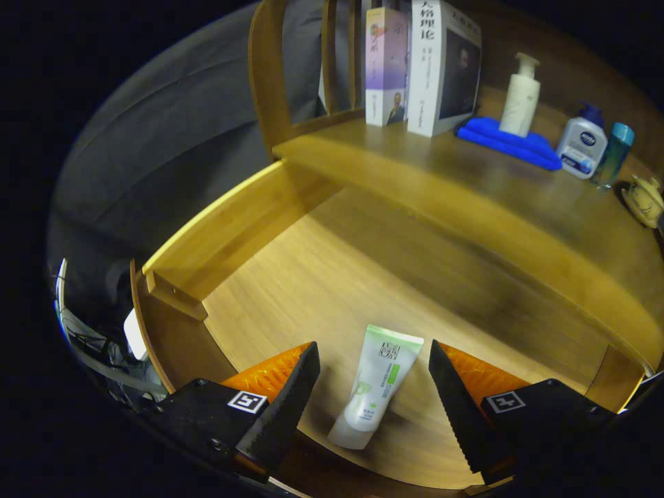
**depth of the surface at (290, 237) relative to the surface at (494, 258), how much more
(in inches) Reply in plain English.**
The surface at (290, 237) is farther by 7.4 in.

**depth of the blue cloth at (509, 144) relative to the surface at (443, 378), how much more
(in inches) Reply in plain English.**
The blue cloth at (509, 144) is farther by 2.9 in.

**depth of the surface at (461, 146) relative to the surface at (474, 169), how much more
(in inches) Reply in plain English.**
The surface at (461, 146) is farther by 1.3 in.

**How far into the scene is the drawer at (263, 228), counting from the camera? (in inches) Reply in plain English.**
It's about 10.8 in away.

